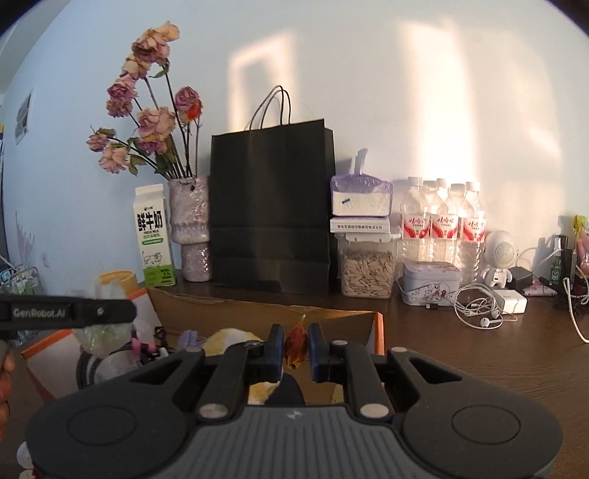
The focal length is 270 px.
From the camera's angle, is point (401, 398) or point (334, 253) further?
point (334, 253)

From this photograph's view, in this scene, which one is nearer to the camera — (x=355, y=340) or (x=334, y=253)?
(x=355, y=340)

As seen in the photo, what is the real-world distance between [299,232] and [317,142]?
0.17 metres

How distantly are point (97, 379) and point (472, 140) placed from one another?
2.401 feet

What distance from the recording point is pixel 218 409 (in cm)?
5.5

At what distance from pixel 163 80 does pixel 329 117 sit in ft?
1.76

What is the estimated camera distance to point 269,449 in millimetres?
44

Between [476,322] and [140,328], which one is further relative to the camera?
[476,322]

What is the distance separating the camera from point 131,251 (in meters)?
0.82

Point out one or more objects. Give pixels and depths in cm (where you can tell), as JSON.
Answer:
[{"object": "seed container", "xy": [368, 269], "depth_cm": 48.2}, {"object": "tin", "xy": [431, 282], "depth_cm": 43.9}, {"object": "small red dried flower", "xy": [295, 343]}, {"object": "yellow plush toy", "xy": [228, 337]}, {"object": "pink-and-black cable", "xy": [142, 346]}]

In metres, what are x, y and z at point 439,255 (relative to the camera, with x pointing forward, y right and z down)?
(0.507, 0.295, -0.021)

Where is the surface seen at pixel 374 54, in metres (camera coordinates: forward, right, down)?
(0.462, 0.177, -0.477)

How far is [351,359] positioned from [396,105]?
0.59 meters

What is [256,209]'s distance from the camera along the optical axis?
1.742 feet

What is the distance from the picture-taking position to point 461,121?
452 mm

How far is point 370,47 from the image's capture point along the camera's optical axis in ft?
1.50

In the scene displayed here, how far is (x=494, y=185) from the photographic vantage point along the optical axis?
0.47 m

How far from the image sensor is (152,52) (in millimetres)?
308
